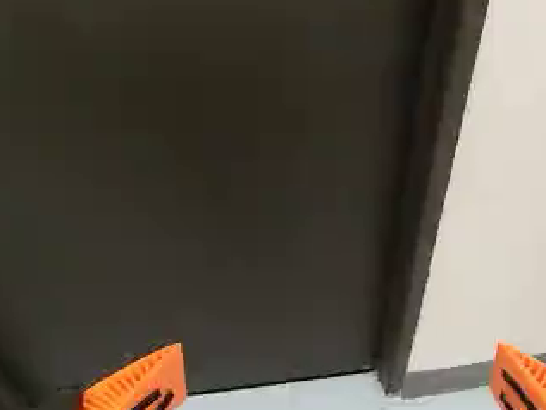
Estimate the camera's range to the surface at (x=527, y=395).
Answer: 0.131 m
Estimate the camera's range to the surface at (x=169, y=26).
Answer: 0.616 m
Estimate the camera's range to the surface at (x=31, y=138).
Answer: 0.696 m
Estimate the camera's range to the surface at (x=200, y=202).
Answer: 0.761 m
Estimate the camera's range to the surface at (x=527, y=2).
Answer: 0.551 m
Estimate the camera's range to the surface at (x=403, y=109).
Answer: 0.681 m
